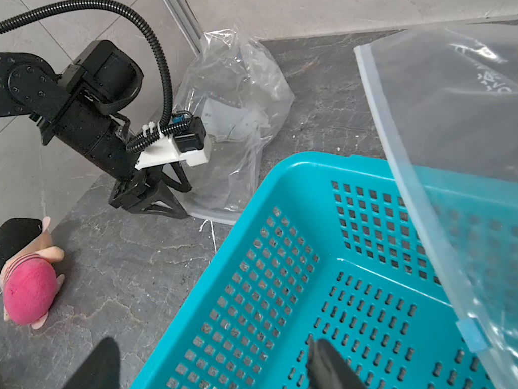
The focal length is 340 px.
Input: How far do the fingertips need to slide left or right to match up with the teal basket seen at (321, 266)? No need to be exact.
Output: The left/right gap between the gripper fingers and the teal basket seen at (321, 266) measures 97 mm right.
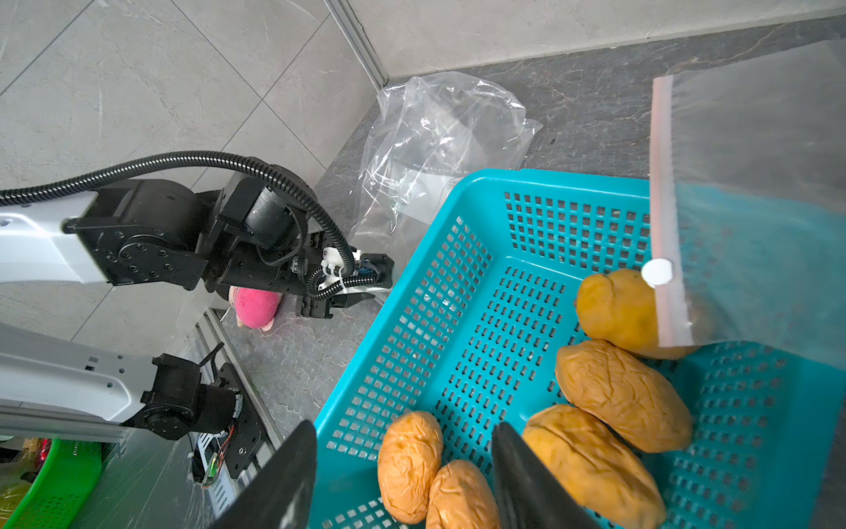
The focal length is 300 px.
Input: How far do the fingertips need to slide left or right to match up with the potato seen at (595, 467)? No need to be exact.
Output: The left/right gap between the gripper fingers and the potato seen at (595, 467) measures 122 mm right.
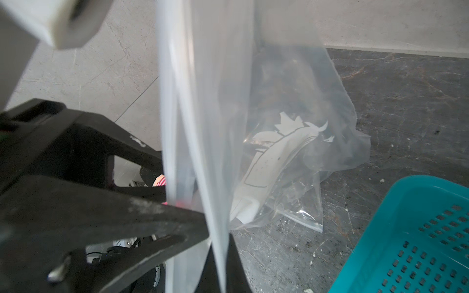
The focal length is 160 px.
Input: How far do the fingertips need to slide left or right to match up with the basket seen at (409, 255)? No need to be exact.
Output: The left/right gap between the gripper fingers and the basket seen at (409, 255) measures 257 mm right.
